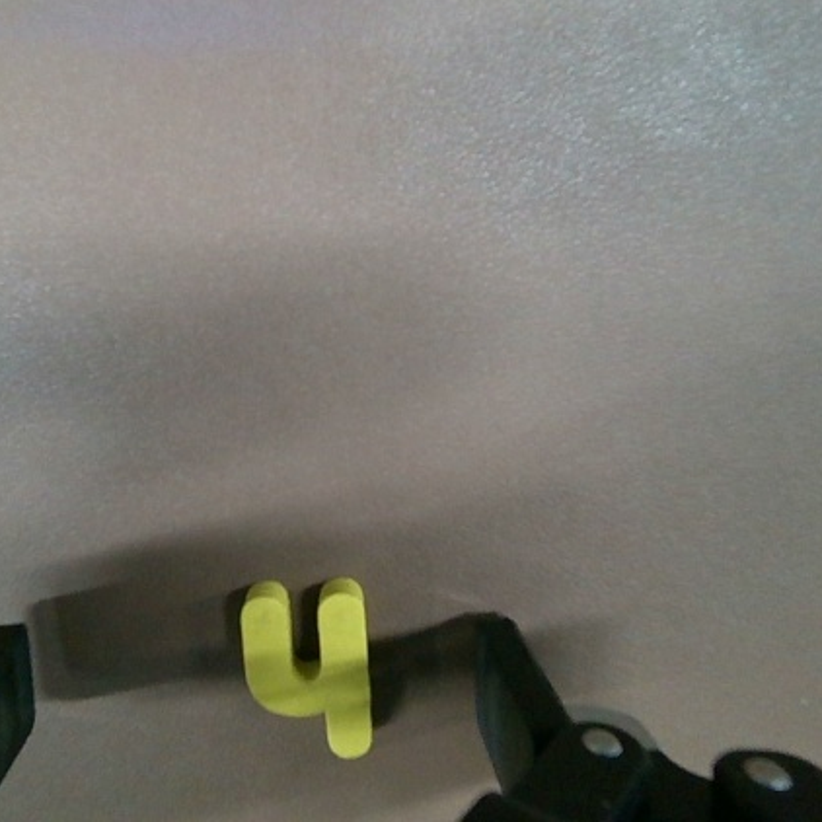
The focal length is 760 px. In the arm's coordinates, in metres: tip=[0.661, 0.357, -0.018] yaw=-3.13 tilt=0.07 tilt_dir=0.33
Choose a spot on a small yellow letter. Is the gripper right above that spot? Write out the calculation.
Small yellow letter: pixel (345, 676)
Spot straight below the gripper: (254, 632)
Error right in the image ≈ 0.019 m
Error up in the image ≈ 0.004 m
Image right, in the arm's axes = (cos(yaw), sin(yaw)) = (cos(-3.13), sin(-3.13)) = (-1.000, -0.012)
Image up, in the arm's axes = (-sin(yaw), cos(yaw)) = (0.012, -1.000)
Move = error right × image right + error up × image up = 0.019 × (-1.000, -0.012) + 0.004 × (0.012, -1.000) = (-0.019, -0.004) m
New position = tip + move = (0.661, 0.357) + (-0.019, -0.004) = (0.642, 0.353) m
Length of the move = √((-0.019)² + (-0.004)²) = 0.019 m
Lined up (within 0.02 m)? 0.019 < 0.02, so yes
